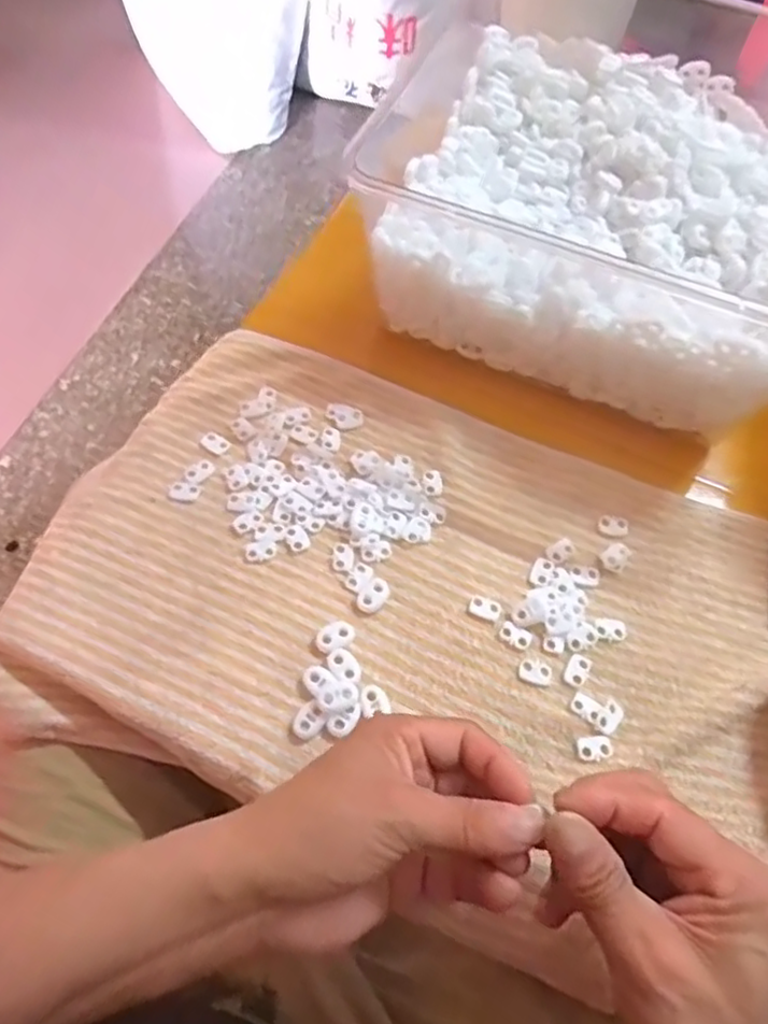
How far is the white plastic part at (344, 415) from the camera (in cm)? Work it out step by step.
Edges: (325, 416), (363, 417)
Actual size ≈ 2.6 cm
Apparent size = √((363 - 325)² + (417 - 416)²) = 38 px
Focal length ≈ 670 px
Distance = focal length · actual size / apparent size = 670 · 2.6 / 38 = 45.8 cm
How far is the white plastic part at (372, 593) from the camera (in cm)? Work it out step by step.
Edges: (386, 581), (360, 612)
Actual size ≈ 2.4 cm
Apparent size = √((386 - 360)² + (612 - 581)²) = 40 px
Distance = focal length · actual size / apparent size = 670 · 2.4 / 40 = 40.2 cm
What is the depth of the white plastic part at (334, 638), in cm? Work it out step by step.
Edges: (313, 643), (354, 629)
Actual size ≈ 2.5 cm
Apparent size = √((354 - 313)² + (643 - 629)²) = 43 px
Distance = focal length · actual size / apparent size = 670 · 2.5 / 43 = 39.0 cm
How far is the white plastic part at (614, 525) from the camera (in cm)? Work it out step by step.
Edges: (596, 527), (628, 527)
Actual size ≈ 2.1 cm
Apparent size = 628 - 596 = 32 px
Distance = focal length · actual size / apparent size = 670 · 2.1 / 32 = 44.0 cm
